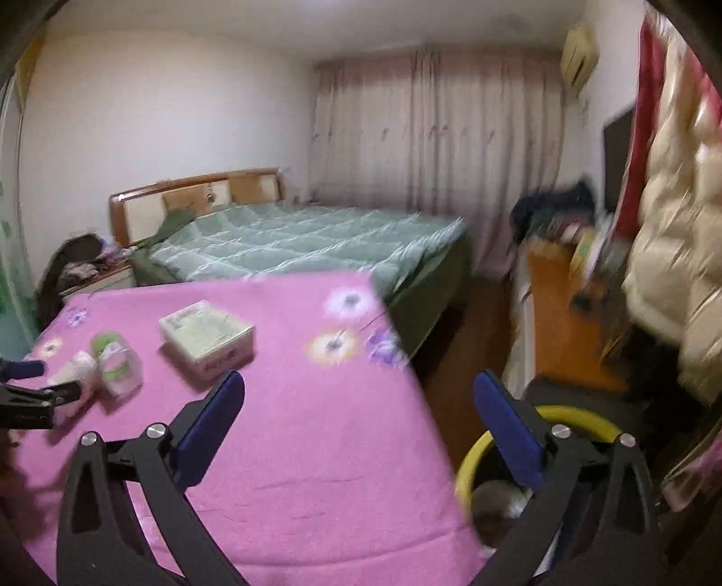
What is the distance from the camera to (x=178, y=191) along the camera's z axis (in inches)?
76.10

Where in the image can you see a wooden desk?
(560,325)

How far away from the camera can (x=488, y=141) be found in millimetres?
2279

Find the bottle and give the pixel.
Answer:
[77, 368]

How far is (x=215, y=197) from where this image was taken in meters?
2.290

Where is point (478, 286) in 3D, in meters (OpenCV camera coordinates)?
(1.127, -0.082, 2.420)

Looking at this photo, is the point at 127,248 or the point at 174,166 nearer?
the point at 127,248

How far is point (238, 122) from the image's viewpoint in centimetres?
231.1

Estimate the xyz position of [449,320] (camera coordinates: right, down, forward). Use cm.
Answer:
(65.1, 17.8, 189.1)

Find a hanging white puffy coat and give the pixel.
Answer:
(668,235)

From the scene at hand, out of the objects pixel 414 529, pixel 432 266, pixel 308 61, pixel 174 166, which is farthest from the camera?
pixel 308 61

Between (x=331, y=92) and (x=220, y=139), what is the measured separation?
1640 mm

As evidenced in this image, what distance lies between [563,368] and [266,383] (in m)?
0.608

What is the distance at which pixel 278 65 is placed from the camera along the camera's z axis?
239.7cm

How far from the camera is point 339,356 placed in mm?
287

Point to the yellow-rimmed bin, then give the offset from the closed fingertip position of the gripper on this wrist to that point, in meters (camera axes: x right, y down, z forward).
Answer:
(479, 460), offset (0.115, 0.121, 0.083)

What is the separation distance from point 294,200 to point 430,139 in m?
1.823

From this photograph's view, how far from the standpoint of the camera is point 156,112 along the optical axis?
1.546 metres

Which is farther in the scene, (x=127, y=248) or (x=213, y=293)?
(x=127, y=248)

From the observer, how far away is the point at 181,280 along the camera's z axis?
1.098 metres

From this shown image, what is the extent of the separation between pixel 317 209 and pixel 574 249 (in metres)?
2.252
